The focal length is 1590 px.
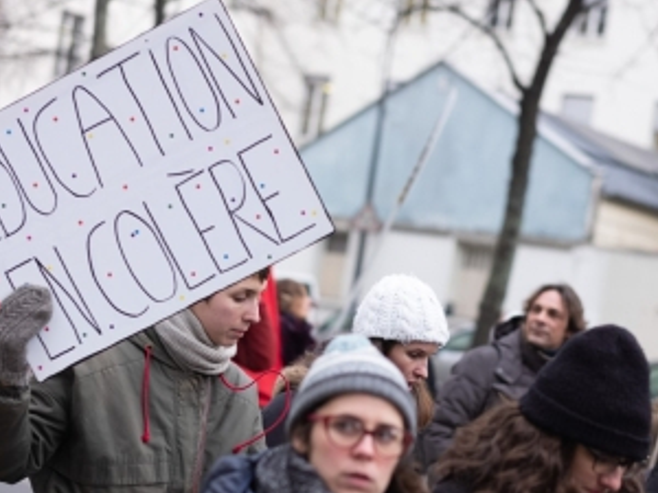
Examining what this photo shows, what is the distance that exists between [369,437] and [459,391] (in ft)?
13.1

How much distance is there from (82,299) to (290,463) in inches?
48.7

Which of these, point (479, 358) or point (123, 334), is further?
point (479, 358)

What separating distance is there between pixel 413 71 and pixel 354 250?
16303 mm

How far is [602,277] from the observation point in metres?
37.6

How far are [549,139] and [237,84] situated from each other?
1363 inches

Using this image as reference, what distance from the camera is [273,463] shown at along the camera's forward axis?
111 inches

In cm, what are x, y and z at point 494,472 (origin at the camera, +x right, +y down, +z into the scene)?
(37, 50, 351)

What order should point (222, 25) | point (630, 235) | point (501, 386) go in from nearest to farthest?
point (222, 25) → point (501, 386) → point (630, 235)

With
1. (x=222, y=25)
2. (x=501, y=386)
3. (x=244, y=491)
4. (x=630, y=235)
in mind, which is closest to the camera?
(x=244, y=491)

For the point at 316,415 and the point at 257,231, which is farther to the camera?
the point at 257,231

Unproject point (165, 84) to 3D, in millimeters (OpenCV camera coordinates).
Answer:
(-420, -417, 4131)

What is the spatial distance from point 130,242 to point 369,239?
126ft

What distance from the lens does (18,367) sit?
3646 mm

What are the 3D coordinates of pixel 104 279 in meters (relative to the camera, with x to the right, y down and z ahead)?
(-0.55, 0.08, 3.92)

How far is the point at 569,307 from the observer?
7061mm

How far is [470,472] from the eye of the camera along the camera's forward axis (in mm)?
3557

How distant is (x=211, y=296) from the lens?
13.2 ft

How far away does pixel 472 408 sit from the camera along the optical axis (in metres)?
6.72

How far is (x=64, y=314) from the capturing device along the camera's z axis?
152 inches

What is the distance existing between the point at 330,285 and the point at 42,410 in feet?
127

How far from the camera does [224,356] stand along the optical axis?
3.99 meters

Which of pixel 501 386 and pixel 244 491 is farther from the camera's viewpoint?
pixel 501 386
